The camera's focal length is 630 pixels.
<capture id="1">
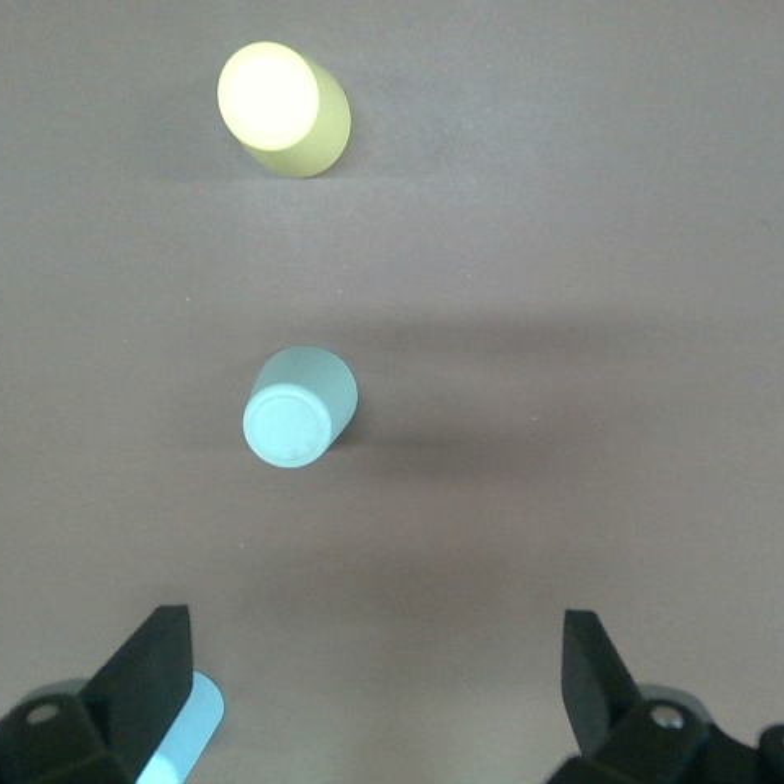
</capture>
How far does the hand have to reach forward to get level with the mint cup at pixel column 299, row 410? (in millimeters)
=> 236
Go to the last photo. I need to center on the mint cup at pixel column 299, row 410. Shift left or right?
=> left
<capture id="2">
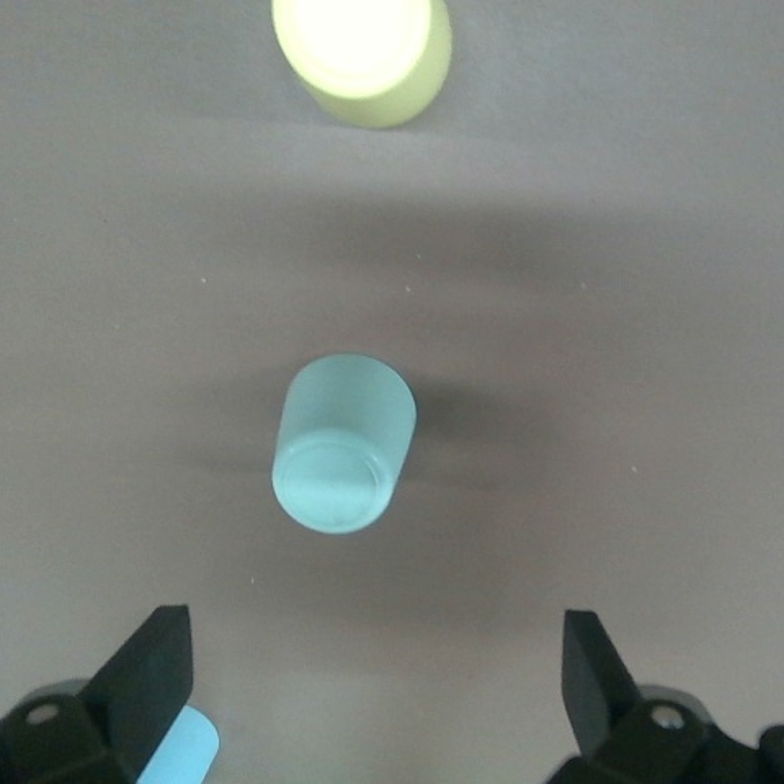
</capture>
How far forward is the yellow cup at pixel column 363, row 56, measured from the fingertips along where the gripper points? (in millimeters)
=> 83
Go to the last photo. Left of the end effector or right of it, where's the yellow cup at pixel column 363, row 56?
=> left
